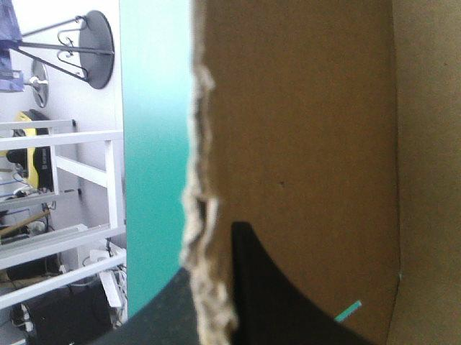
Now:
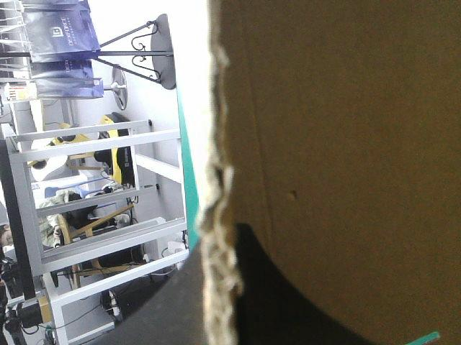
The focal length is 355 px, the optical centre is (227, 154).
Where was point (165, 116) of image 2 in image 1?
[91, 116]
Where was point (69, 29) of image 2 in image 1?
out of view
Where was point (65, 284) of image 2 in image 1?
out of view
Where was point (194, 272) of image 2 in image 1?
on the gripper
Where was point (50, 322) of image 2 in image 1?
out of view
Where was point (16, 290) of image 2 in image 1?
out of view
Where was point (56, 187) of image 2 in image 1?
out of view
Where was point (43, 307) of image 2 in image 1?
out of view
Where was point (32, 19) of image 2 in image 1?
out of view
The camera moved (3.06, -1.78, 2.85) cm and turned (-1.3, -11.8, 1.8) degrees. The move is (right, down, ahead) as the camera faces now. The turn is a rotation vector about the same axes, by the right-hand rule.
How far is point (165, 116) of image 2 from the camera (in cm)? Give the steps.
Match in image 1: (91, 116)
Lens distortion: small
With the camera's turn undone = (91, 116) rotated by (1.3, 11.8, -1.8) degrees = (168, 113)
Disparity in x = 168 - 165 = 3 px, too small to triangulate
Depth by eye ≈ 251.0 cm
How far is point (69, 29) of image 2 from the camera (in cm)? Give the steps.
Match in image 1: out of view, so can't triangulate
Depth by eye ≈ 223.9 cm
